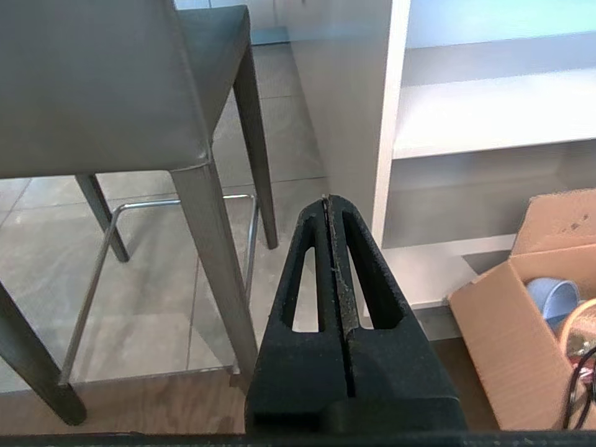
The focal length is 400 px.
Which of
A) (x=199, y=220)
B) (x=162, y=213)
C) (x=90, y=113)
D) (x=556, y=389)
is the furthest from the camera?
(x=162, y=213)

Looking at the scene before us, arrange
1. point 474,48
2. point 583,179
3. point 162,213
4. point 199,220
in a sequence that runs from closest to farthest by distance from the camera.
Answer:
point 199,220
point 474,48
point 583,179
point 162,213

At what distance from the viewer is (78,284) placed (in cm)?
96.0

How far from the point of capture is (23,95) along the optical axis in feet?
1.063

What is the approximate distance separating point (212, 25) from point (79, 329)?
574mm

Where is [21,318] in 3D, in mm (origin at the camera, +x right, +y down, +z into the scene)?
(-401, 137, 571)

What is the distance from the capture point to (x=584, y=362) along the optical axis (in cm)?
51.6

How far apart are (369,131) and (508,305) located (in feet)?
1.146

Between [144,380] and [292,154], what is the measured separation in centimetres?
80.3

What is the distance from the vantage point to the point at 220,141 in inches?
55.71

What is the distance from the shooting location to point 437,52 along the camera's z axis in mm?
731

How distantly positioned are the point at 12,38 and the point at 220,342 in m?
0.652

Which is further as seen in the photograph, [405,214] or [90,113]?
[405,214]

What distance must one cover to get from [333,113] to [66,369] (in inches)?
27.21

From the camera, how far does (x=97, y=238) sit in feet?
3.536

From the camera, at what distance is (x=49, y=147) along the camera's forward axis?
0.357 metres

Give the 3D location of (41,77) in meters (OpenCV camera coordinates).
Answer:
(-0.204, -0.116, 0.315)

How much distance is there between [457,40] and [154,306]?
83.3 centimetres

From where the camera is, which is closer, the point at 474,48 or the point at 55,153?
the point at 55,153

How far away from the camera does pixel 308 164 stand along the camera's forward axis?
49.58 inches

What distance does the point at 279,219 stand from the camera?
3.565 ft

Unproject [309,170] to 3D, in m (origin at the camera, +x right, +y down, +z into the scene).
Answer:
(0.034, -0.163, 1.236)

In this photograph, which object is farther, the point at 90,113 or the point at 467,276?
the point at 467,276
